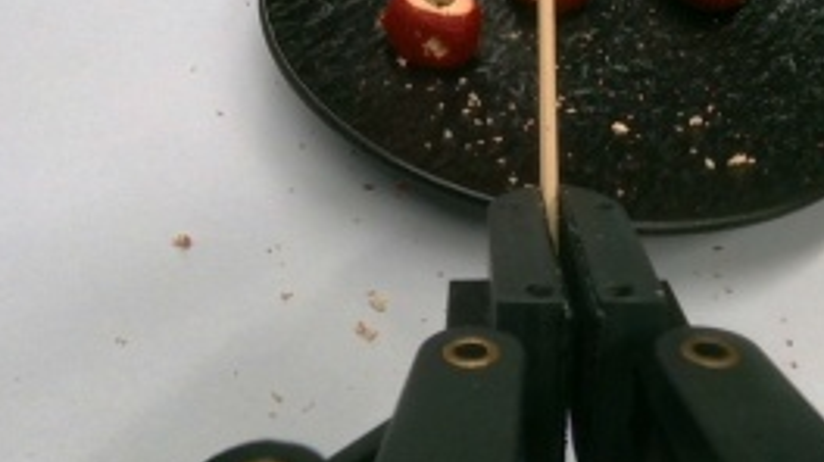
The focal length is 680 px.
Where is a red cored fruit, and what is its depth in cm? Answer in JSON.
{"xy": [432, 10], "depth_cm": 19.6}
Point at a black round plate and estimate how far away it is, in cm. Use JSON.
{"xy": [731, 113], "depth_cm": 20.6}
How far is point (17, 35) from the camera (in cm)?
21.8
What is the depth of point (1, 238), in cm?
17.0
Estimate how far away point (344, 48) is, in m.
0.201
